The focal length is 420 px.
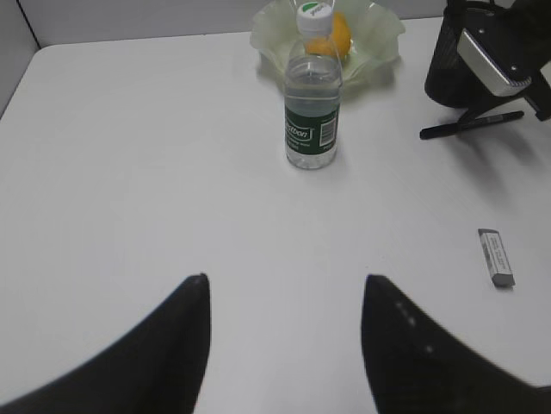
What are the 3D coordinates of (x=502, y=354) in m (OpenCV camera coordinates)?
(0.181, 0.129, 0.341)

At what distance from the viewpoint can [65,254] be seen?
412 mm

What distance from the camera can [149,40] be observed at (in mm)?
676

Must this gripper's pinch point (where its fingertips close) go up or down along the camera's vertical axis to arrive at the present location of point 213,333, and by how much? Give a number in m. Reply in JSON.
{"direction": "down", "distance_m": 0.083}

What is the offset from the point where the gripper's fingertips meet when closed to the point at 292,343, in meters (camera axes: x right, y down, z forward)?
(0.011, 0.089, 0.229)

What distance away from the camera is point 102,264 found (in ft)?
1.324

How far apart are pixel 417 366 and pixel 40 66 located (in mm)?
703

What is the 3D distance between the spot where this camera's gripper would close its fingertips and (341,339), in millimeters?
251

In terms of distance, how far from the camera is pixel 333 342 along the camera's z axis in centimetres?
34.9

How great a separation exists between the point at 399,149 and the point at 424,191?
6.6cm

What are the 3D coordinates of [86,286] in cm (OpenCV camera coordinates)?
(-17.2, 8.6, 38.9)

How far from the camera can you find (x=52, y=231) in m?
0.431

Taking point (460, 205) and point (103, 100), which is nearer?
point (460, 205)

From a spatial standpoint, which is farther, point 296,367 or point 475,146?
point 475,146

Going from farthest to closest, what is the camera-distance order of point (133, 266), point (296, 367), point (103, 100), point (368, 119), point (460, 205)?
point (103, 100) → point (368, 119) → point (460, 205) → point (133, 266) → point (296, 367)

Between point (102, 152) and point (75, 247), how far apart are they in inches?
5.36

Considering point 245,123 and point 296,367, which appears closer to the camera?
point 296,367

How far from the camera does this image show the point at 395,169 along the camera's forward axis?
1.568ft

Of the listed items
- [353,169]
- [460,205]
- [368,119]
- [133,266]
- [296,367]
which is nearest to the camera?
[296,367]

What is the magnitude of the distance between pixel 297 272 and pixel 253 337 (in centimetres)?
7.2

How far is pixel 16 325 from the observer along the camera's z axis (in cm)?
36.5

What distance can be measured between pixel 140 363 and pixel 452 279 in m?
0.364

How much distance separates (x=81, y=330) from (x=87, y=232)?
10.6 centimetres

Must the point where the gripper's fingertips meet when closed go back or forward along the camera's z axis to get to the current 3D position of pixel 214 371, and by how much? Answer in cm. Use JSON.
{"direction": "forward", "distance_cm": 21.6}

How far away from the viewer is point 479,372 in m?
0.073

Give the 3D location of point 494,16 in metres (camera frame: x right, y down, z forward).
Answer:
(0.195, -0.156, 0.381)

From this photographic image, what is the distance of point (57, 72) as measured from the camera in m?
0.623
